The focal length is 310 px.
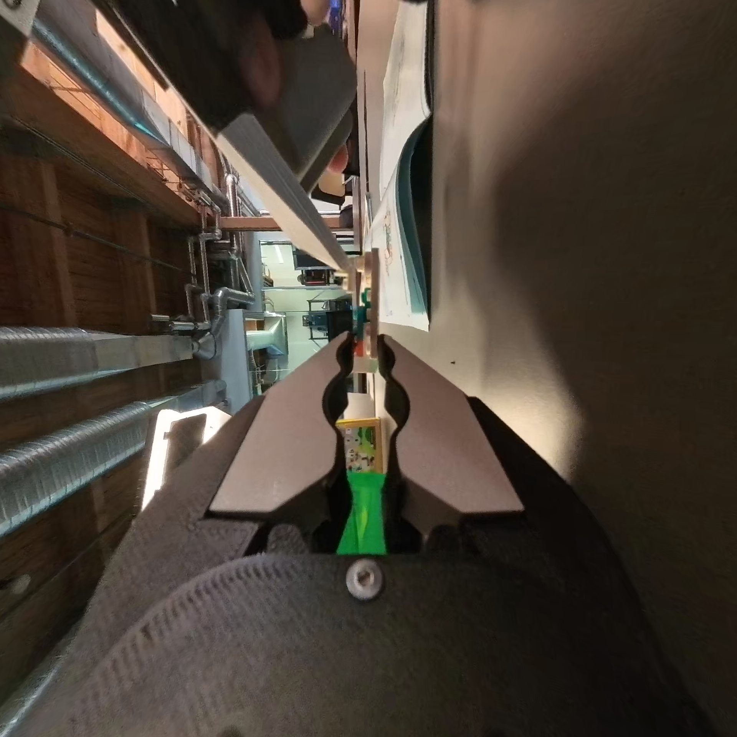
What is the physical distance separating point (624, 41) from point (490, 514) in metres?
0.098

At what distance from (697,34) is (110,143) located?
4.210 meters

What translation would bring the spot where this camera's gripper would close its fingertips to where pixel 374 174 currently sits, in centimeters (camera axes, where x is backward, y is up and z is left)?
(-29.2, 26.4, -0.8)

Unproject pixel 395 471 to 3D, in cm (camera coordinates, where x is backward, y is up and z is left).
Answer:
(-7.3, -2.4, -0.6)

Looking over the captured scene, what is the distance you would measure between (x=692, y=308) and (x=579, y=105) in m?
0.056

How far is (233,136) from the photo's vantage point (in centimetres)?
10.4

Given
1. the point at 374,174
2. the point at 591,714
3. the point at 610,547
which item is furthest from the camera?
the point at 374,174

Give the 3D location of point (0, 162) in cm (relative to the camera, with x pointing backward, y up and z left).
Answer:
(-241.5, 160.6, 287.4)

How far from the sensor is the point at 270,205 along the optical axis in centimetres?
12.4

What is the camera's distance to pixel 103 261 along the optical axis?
11.321 feet

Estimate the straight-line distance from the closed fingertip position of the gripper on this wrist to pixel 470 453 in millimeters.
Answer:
87

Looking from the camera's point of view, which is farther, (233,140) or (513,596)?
(233,140)

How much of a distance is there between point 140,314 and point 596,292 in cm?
471.0

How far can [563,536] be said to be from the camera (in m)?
0.060

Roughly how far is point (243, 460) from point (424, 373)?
0.062 m

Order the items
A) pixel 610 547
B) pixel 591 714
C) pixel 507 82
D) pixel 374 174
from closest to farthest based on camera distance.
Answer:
pixel 591 714 < pixel 610 547 < pixel 507 82 < pixel 374 174

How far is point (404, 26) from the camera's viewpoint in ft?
0.737

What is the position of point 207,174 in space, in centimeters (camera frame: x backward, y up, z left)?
(-432.4, 270.8, 225.7)

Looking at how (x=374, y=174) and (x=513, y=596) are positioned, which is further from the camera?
(x=374, y=174)

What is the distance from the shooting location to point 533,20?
0.087 meters

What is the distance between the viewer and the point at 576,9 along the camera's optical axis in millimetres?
73

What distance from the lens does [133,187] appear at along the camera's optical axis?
11.032ft

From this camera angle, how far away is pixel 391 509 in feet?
1.022

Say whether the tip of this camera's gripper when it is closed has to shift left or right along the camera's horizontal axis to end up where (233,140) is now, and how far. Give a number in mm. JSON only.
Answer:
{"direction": "left", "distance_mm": 45}

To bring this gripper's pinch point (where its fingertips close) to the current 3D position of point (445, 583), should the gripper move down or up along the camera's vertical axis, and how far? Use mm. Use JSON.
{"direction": "down", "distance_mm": 50}

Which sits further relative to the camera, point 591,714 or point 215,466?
point 215,466
